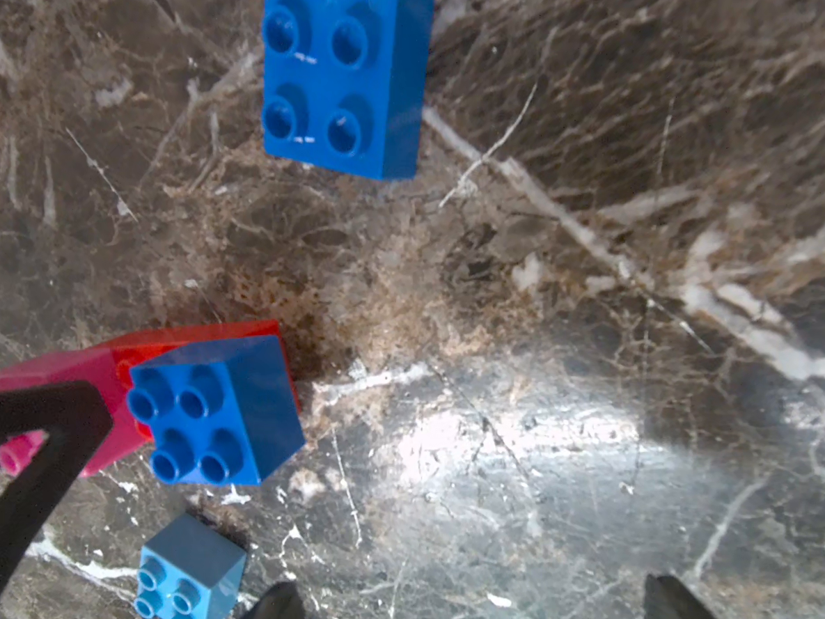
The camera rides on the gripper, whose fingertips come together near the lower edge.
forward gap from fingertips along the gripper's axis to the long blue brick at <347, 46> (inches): 2.0
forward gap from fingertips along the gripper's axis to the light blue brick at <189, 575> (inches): 2.2
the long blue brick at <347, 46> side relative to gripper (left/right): left
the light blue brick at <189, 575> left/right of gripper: left
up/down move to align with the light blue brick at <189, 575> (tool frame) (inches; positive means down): 2.5
